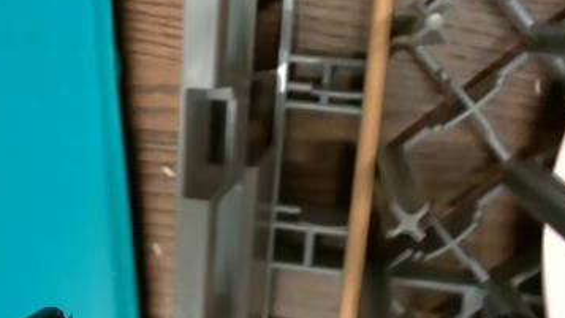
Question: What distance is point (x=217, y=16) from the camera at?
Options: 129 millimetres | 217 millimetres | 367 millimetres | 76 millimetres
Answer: 129 millimetres

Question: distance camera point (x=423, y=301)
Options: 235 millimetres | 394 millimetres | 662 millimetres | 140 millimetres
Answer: 235 millimetres

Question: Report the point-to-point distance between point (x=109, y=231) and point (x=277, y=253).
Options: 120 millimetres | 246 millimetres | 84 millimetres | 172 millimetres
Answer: 84 millimetres

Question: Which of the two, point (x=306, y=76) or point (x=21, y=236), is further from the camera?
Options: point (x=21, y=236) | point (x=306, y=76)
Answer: point (x=21, y=236)

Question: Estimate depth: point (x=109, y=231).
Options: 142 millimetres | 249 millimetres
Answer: 249 millimetres

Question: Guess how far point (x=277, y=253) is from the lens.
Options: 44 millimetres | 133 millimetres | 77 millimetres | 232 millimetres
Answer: 232 millimetres

